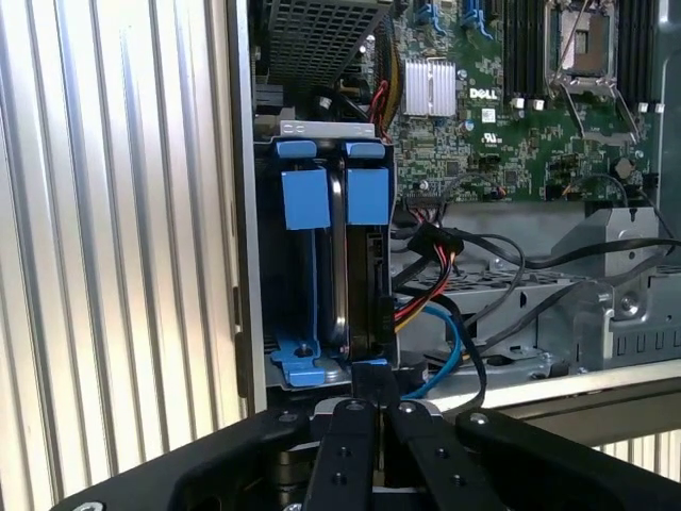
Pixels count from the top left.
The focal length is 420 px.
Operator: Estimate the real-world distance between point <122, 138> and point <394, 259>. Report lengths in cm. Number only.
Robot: 23.6
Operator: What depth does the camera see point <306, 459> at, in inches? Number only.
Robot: 4.1
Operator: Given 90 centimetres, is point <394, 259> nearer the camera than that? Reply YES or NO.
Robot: YES
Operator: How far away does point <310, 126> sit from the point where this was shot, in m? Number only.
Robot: 0.190
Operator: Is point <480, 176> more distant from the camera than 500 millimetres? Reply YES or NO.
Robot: NO
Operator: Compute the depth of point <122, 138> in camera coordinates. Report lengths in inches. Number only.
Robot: 12.6
